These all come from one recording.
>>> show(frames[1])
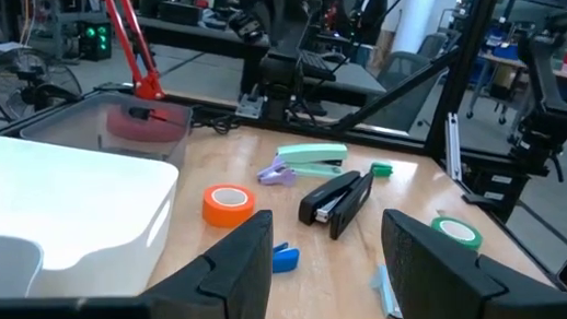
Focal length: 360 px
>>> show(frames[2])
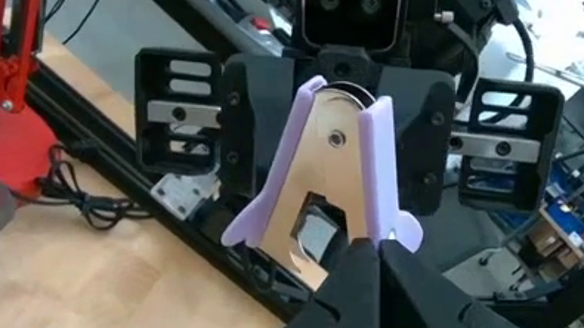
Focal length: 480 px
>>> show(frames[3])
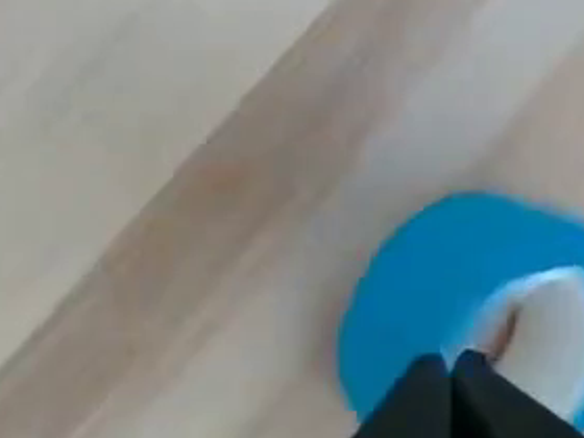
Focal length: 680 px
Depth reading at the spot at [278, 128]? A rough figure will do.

14 cm

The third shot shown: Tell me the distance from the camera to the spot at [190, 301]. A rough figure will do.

14 cm

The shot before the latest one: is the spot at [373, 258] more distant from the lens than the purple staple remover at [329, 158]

No

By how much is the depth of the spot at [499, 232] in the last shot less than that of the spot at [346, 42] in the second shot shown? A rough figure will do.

8 cm

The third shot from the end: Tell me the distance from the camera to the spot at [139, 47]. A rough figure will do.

61 cm

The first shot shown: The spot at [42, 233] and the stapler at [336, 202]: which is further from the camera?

The stapler at [336, 202]

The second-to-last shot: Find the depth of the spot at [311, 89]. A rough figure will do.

13 cm

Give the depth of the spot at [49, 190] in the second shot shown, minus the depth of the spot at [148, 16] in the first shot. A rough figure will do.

-62 cm

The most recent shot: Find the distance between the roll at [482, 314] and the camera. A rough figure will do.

12 cm

